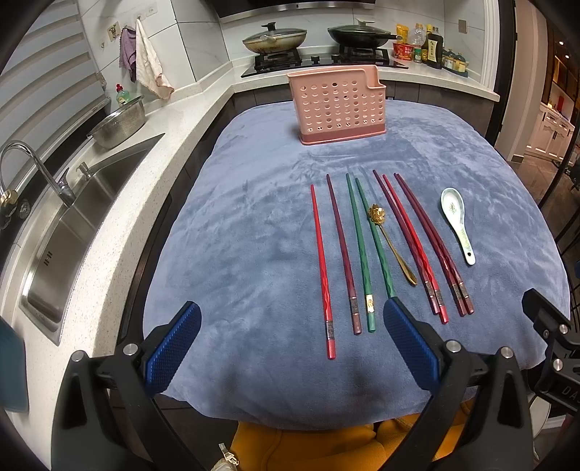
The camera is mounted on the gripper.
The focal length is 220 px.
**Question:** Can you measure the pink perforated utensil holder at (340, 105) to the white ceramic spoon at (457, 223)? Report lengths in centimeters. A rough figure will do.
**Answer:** around 28 centimetres

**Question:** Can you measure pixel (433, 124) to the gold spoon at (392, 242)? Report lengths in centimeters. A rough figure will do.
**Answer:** around 39 centimetres

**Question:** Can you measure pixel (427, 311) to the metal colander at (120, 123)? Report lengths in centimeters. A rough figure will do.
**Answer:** around 95 centimetres

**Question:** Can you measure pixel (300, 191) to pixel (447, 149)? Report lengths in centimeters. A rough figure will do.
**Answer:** around 33 centimetres

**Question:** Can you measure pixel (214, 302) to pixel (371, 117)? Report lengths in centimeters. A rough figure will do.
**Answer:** around 43 centimetres

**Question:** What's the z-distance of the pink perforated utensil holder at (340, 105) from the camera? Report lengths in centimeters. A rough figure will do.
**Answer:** around 36 centimetres

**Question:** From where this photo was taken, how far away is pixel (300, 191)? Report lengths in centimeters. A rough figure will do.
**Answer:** around 33 centimetres

